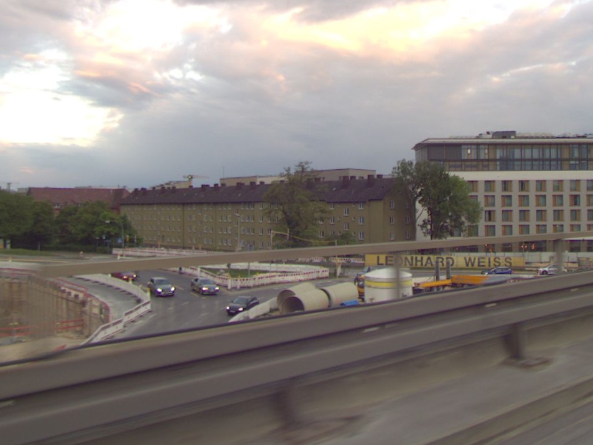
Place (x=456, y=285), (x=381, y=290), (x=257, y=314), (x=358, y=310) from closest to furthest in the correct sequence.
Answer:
(x=381, y=290)
(x=257, y=314)
(x=358, y=310)
(x=456, y=285)

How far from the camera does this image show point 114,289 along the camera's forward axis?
6917cm

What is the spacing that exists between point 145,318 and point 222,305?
29.3ft

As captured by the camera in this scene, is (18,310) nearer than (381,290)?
No

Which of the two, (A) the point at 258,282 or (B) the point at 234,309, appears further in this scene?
(A) the point at 258,282

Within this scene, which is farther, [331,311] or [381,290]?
[331,311]

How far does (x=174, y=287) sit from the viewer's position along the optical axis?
7000cm

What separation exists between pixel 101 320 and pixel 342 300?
21601 millimetres

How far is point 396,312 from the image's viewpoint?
30.1 m

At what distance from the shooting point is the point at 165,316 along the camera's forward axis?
5404cm

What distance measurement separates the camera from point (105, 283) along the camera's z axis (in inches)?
2847

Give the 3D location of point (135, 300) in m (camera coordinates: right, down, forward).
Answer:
(-15.74, 7.28, 61.05)

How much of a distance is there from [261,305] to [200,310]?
6.44 metres

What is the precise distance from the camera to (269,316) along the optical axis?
178ft

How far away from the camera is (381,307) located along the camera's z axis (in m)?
30.2

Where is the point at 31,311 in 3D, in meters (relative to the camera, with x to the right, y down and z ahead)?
(-31.57, 10.18, 74.28)

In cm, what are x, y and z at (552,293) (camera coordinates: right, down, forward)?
(2759, 733, 6672)

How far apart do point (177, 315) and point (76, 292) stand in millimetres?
19788

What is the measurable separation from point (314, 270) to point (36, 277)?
33.5m

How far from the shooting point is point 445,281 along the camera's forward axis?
69.9 m

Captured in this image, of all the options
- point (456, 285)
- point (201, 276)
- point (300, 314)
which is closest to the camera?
point (300, 314)

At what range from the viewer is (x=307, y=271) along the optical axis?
78.0 metres

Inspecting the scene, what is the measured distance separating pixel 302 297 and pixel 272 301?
5.70 metres
